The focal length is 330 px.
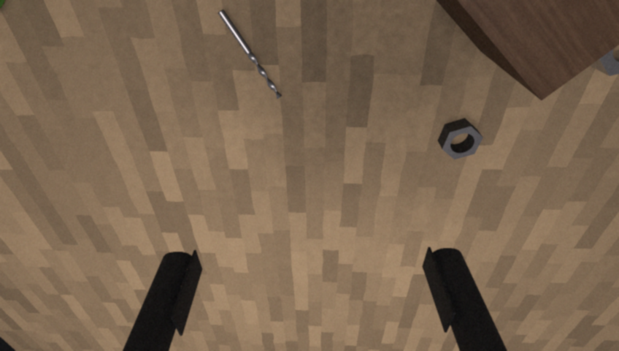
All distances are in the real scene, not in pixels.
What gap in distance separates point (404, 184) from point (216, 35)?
0.144 m

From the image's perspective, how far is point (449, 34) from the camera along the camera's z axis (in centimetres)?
16.2

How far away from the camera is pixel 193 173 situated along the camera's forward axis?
22.1cm

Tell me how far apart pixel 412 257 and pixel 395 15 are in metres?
0.179

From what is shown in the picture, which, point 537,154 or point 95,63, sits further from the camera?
point 537,154

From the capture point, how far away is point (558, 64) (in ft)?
0.363

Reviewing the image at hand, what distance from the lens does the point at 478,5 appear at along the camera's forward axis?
0.332 ft

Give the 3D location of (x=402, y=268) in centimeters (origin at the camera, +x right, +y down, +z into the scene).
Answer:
(7.6, 7.6, 27.0)

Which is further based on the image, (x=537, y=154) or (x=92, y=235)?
(x=92, y=235)

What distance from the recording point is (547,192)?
217mm

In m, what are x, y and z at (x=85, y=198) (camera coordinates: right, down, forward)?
(-0.162, 0.017, 0.239)

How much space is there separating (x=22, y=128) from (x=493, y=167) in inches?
11.61

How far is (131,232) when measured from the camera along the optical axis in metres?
0.258

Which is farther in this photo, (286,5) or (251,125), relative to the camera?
(251,125)

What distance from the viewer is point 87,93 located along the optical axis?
189 millimetres

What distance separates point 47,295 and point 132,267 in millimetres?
109

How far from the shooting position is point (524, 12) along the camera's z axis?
102mm

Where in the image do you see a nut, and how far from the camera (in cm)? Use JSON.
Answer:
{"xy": [463, 145], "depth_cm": 19.4}
